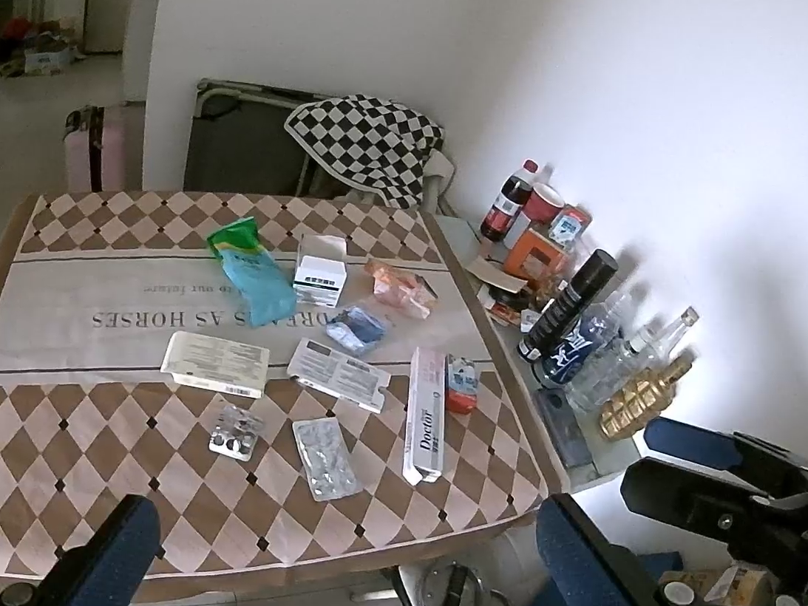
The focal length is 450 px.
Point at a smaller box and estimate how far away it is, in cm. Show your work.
Location: (320, 273)
Edges: (296, 266), (346, 274)
Apparent size = sqrt((346 - 296)^2 + (274 - 266)^2) = 51 px
Actual size ≈ 8.2 cm
Distance from the camera = focal length * actual size / apparent size = 450 * 8.2 / 51 = 72.4 cm
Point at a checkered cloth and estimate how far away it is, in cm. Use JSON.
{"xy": [373, 143], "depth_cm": 126.3}
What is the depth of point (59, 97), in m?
2.238
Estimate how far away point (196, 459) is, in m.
0.535
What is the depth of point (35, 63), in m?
2.367
